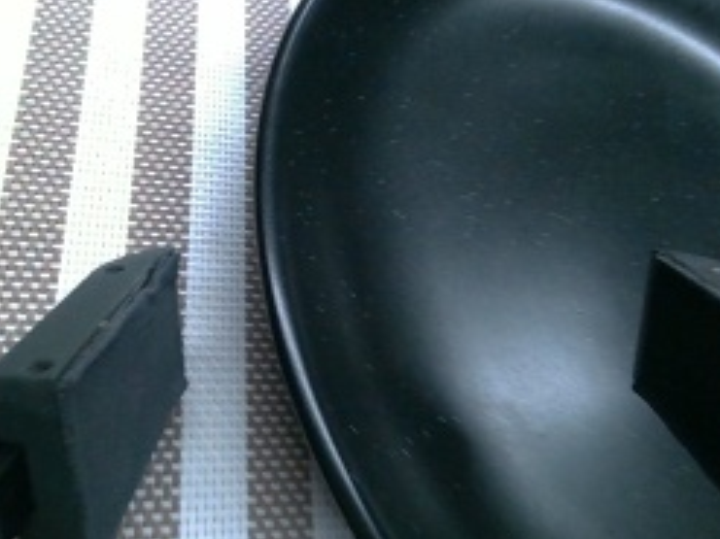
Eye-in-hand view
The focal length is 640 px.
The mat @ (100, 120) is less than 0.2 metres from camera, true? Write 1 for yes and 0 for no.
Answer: 1
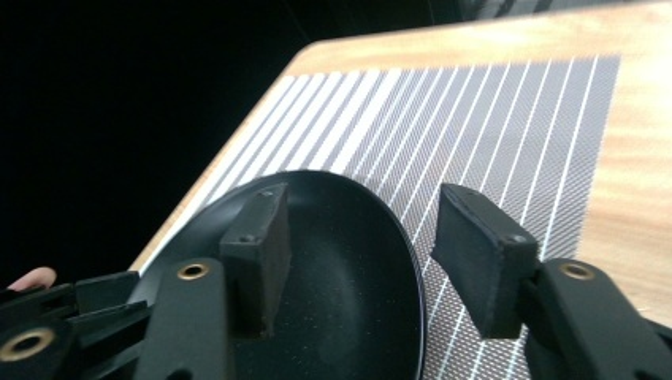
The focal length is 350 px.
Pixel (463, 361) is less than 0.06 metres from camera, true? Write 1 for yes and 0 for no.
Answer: 0
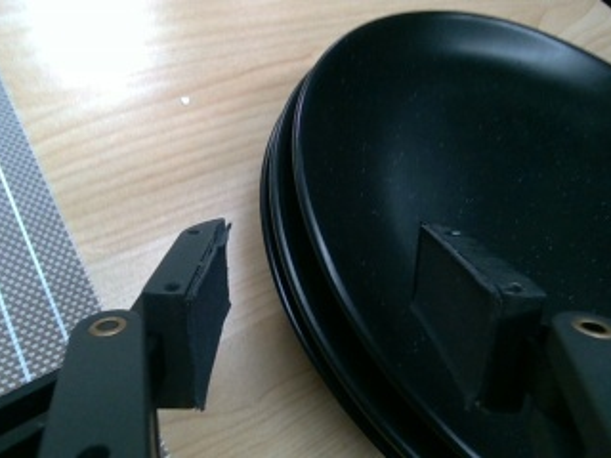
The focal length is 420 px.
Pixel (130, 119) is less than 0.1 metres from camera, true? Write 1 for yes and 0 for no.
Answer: 0
